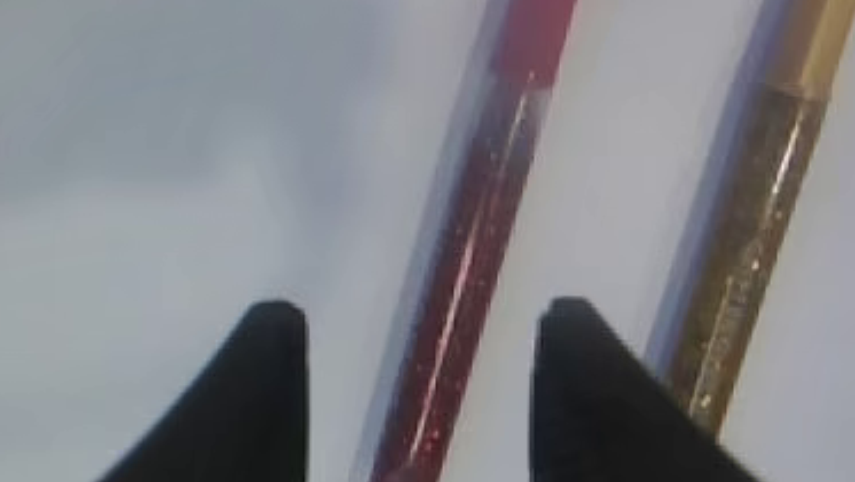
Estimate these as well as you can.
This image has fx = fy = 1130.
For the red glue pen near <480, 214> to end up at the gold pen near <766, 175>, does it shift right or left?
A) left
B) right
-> B) right
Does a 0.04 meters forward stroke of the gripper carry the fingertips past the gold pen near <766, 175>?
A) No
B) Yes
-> A) No
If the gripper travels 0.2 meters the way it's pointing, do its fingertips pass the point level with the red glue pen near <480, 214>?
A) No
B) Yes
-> B) Yes
